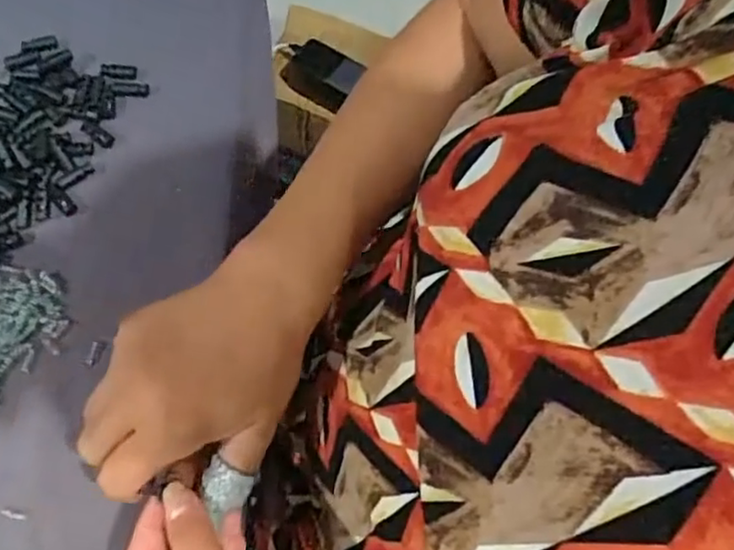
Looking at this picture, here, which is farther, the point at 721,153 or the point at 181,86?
the point at 181,86

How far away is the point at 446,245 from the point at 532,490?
0.305ft

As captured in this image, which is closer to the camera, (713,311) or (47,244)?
(713,311)

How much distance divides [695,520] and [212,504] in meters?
0.206

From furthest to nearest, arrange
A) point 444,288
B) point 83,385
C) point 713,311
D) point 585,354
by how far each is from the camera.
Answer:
point 83,385, point 444,288, point 585,354, point 713,311

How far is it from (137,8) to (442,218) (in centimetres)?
38.8

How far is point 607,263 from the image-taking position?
0.230 meters

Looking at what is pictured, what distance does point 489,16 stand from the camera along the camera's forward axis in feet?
1.196

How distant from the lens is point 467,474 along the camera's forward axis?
9.52 inches

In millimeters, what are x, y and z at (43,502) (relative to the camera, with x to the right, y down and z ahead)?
(-180, 126, 354)

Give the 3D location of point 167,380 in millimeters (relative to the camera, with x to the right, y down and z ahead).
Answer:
(-93, 49, 300)

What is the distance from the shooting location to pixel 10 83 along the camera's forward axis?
0.449m

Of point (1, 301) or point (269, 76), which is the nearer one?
point (1, 301)

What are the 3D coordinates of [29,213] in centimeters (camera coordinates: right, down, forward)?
(-21.9, -4.0, 40.7)

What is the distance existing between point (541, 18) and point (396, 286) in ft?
0.468

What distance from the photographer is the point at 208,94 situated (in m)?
0.550

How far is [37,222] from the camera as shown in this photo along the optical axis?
0.409 m

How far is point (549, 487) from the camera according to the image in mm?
225

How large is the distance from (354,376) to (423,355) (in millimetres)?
83

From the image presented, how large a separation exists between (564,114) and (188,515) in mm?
235

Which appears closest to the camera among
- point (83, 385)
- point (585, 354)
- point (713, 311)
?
point (713, 311)

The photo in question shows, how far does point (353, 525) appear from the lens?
328mm

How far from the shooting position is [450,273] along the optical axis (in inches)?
10.26
